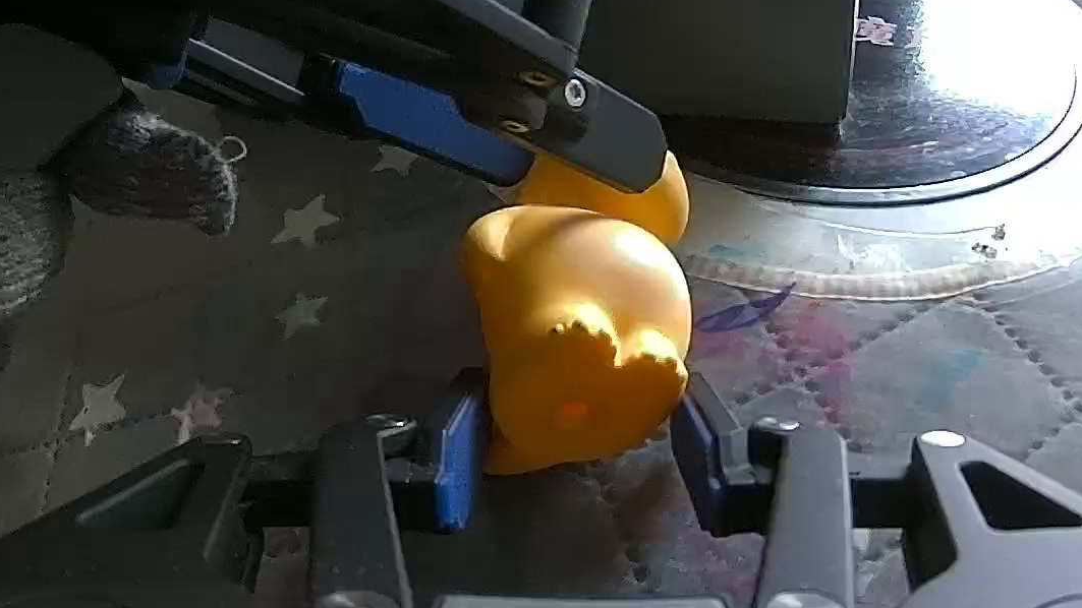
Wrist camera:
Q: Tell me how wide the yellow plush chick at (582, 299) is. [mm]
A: Approx. 37 millimeters.
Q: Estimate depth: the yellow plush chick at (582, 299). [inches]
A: Approx. 5.0 inches.
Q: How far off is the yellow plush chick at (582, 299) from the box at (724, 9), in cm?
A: Approx. 13.9 centimeters.
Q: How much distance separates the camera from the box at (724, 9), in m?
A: Approx. 0.232 meters.
